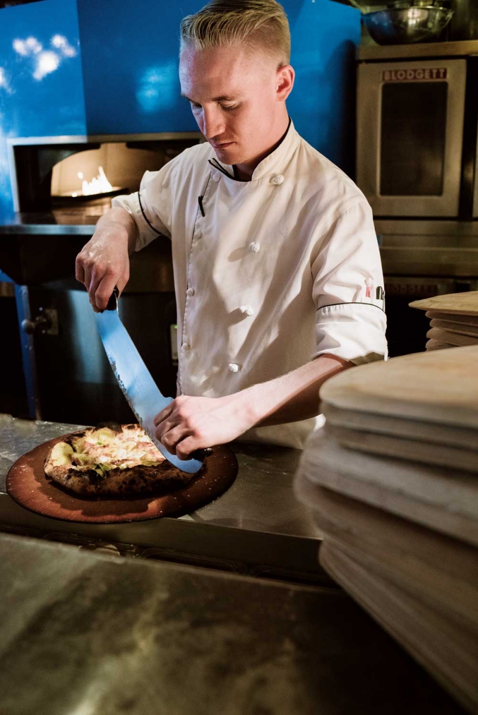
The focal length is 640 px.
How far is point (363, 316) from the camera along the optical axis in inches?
62.1

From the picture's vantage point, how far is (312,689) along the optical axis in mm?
497

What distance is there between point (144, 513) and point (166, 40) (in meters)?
3.03

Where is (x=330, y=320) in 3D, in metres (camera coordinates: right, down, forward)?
(0.23, -0.09, 1.60)

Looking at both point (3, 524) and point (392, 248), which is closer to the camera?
point (3, 524)

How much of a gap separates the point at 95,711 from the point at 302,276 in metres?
1.44

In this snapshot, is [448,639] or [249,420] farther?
[249,420]

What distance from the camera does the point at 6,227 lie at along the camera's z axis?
335 centimetres

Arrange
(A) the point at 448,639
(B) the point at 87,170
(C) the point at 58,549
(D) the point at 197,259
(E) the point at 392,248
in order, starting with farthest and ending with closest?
(B) the point at 87,170, (E) the point at 392,248, (D) the point at 197,259, (C) the point at 58,549, (A) the point at 448,639

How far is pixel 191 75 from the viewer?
64.6 inches

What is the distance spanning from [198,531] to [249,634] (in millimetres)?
677

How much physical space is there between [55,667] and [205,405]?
851 millimetres

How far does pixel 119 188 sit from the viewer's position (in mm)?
3955

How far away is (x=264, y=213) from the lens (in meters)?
1.90

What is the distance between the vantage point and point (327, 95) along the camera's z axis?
11.4ft

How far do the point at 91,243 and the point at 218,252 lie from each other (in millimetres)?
394

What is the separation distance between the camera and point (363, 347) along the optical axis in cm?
155

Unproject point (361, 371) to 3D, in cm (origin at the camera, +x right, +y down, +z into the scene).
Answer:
(11, 1, 57)

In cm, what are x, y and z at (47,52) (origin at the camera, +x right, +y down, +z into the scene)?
(-111, -178, 372)

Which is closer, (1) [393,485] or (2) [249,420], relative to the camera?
(1) [393,485]

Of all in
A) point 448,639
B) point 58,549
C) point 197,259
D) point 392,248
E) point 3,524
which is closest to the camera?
point 448,639

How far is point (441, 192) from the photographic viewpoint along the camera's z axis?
343 cm

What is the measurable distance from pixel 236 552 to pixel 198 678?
0.71 metres
